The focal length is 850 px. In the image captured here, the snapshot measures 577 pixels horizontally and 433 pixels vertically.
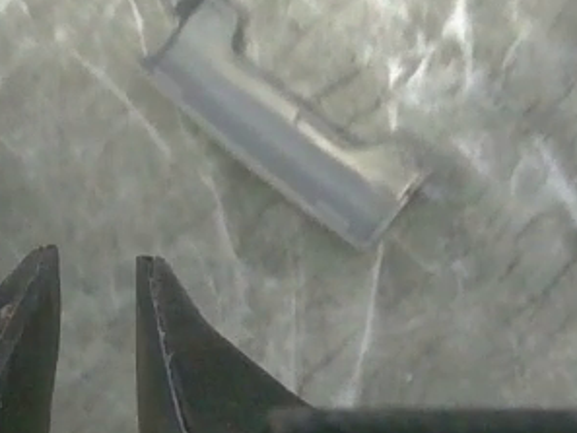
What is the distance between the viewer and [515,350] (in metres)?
0.295

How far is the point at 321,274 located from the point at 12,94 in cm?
13.8

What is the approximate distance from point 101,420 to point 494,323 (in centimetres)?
14.5

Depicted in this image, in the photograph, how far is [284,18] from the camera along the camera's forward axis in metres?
0.302

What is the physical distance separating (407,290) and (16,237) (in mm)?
148

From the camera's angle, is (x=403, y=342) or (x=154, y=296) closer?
(x=154, y=296)

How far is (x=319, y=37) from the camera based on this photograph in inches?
11.85

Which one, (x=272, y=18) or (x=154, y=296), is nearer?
(x=154, y=296)

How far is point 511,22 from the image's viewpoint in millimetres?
292

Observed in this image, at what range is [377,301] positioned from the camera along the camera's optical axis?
0.988 feet

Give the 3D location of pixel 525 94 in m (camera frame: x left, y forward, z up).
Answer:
(-0.075, 0.292, 0.040)

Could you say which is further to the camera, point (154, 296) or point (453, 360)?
point (453, 360)

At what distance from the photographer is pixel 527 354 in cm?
29.5

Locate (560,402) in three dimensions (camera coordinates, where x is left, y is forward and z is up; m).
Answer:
(-0.084, 0.294, -0.059)

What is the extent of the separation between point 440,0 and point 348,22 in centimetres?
3.1

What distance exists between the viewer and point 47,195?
0.318 metres

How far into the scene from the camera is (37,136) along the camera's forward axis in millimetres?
318

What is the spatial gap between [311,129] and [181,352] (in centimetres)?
20.4

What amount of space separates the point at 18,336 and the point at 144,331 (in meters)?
0.018

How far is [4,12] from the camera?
0.319 meters

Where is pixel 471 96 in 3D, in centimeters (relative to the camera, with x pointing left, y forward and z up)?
(-5.9, 29.4, 4.1)
